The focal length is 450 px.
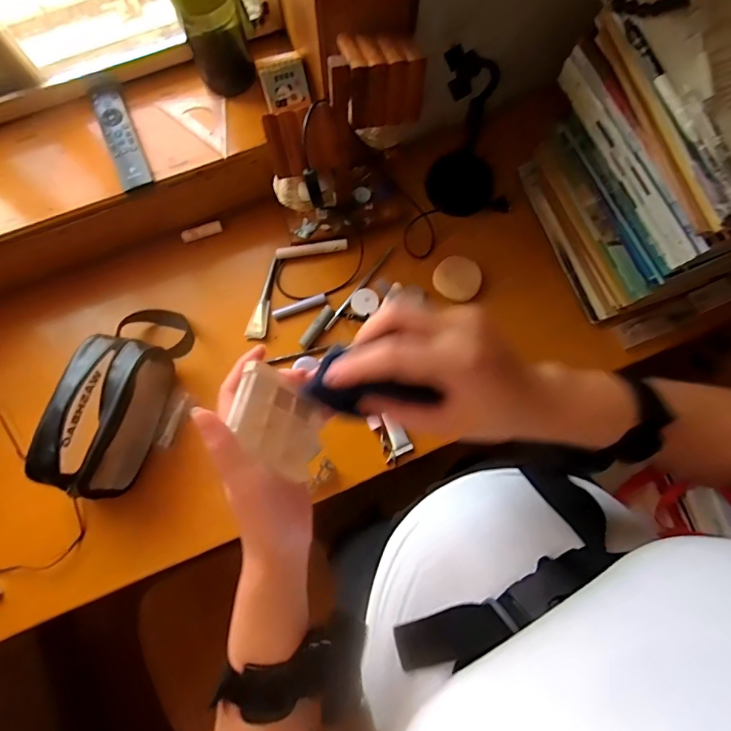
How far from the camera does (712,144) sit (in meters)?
0.406

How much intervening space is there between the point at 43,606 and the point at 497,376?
2.329ft

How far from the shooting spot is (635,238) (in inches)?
23.50

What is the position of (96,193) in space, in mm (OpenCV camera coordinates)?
(-473, -302, 786)

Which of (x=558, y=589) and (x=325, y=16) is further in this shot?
(x=325, y=16)

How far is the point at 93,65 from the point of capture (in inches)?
24.72

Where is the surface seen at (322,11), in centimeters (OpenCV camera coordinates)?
(-4.7, -38.9, 48.8)

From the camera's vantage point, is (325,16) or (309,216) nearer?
(325,16)

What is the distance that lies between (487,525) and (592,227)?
0.482 meters

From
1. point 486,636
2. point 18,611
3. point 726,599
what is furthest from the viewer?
point 18,611

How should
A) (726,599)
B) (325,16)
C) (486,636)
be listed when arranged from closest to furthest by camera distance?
(726,599), (486,636), (325,16)

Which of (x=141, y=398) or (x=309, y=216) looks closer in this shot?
(x=141, y=398)

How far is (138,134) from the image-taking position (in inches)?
25.18

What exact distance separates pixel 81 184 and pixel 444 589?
84.2cm

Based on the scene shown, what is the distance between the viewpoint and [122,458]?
63.0 cm

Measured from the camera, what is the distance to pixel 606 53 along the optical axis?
49.6 centimetres

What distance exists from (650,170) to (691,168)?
73mm

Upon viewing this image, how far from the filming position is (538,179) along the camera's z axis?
727 millimetres

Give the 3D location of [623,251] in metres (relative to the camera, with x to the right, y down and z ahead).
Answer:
(0.358, -0.158, 0.623)

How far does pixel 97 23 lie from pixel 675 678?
1034 mm

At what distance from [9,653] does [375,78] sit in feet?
4.734

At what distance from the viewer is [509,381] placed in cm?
28.0

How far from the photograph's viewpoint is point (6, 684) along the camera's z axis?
104.4 centimetres
